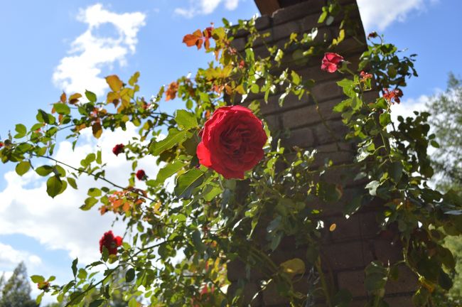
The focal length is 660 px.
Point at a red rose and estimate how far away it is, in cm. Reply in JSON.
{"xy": [232, 141], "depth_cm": 86.7}
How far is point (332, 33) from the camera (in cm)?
137.8
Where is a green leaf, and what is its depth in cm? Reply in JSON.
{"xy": [168, 141], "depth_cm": 88.6}
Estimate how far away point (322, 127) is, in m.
1.290
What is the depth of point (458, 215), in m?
1.044
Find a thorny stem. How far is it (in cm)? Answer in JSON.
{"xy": [93, 175], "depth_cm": 128.2}
